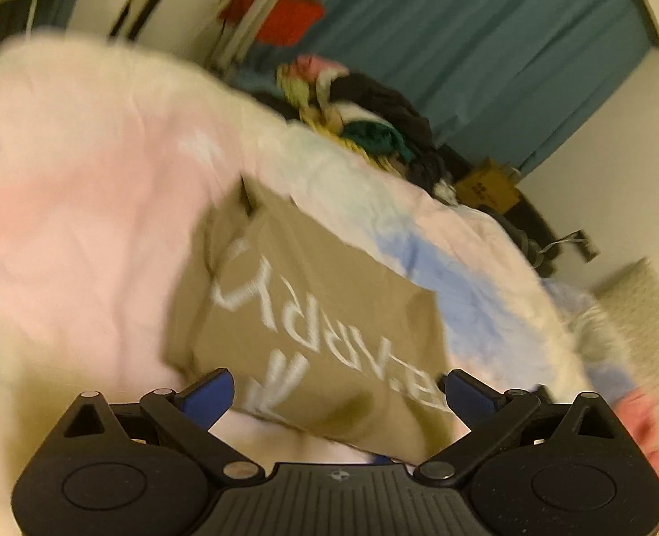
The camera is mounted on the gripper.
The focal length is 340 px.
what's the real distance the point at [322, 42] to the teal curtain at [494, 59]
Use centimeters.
I get 84.8 centimeters.
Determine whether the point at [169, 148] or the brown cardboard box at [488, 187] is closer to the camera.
Pretty sure it's the point at [169, 148].
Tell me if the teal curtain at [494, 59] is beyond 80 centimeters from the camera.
yes
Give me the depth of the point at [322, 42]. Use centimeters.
Maybe 124.0 centimeters.
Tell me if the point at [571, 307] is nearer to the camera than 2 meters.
yes
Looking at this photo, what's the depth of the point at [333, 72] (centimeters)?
That's 107.3 centimeters.
